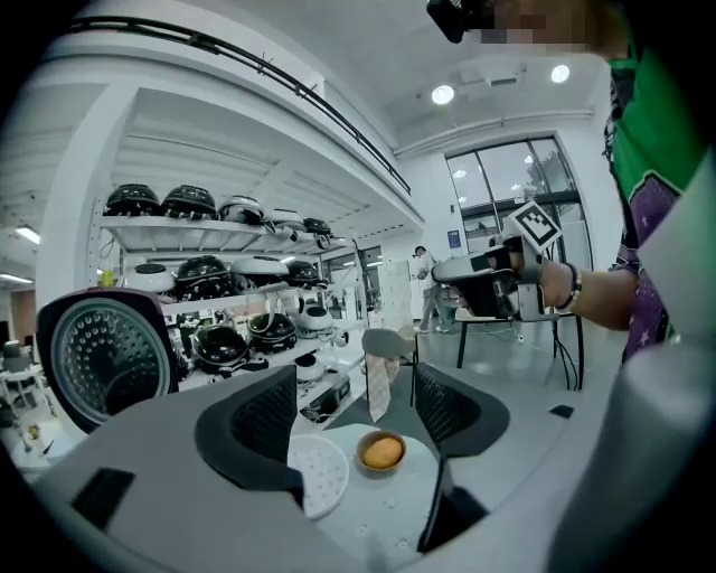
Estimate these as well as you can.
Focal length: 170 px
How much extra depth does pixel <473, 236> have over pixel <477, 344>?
Just about 172 centimeters.

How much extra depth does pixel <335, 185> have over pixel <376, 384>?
Just about 86 centimeters.

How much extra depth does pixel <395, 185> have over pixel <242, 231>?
Just about 174 centimeters.

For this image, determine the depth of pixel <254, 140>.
It's about 99 centimeters away.

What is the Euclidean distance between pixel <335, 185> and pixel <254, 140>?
The distance is about 140 centimeters.

